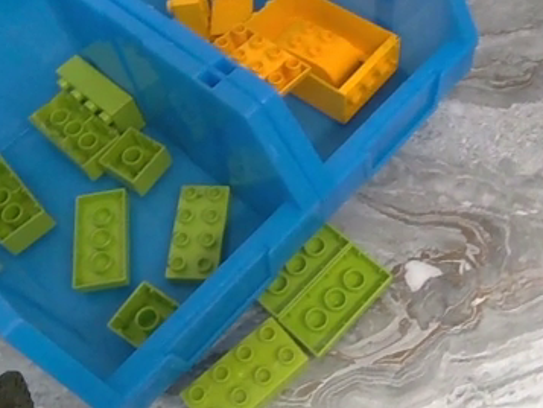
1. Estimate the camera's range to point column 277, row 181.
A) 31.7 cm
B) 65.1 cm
A
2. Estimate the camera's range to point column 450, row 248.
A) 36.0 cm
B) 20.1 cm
A
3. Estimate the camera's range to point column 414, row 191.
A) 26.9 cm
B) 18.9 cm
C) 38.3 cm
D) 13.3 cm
C
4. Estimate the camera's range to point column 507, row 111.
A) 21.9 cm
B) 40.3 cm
B
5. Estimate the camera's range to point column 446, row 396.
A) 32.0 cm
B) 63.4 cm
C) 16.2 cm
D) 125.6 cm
A
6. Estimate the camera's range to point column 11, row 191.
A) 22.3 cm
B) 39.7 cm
B
